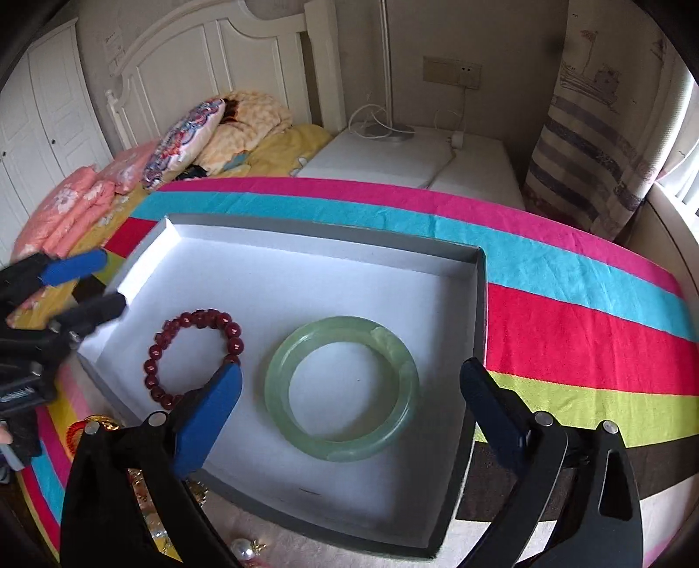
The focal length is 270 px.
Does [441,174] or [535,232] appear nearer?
[535,232]

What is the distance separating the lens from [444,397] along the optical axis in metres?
0.128

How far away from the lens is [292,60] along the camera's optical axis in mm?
634

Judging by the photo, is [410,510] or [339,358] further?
[339,358]

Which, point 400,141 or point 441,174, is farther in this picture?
point 400,141

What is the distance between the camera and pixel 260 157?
2.251ft

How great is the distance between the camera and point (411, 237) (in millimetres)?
165

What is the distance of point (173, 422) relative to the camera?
0.205 feet

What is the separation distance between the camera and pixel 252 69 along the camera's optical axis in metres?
0.673

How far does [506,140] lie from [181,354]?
94.7 centimetres

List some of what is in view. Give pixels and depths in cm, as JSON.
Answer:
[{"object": "shallow grey-walled cardboard tray", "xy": [306, 225], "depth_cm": 18.5}, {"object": "striped cloth", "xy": [568, 280], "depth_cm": 17.0}]

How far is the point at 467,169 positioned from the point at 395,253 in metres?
0.502

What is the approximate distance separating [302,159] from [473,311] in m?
0.661

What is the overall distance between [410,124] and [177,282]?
833mm

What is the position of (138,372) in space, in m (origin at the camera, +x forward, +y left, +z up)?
(0.148, 0.160, -0.063)

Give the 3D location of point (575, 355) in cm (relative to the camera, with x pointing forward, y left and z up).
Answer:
(13.4, -15.4, -4.5)

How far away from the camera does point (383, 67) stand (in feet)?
1.992

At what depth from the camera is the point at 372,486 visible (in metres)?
0.104
